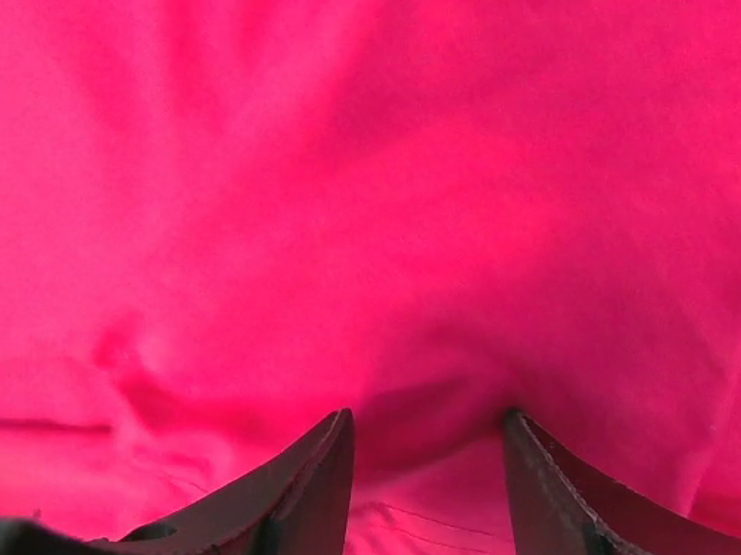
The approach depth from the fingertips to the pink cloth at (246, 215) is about 3 centimeters.
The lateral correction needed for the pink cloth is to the left.
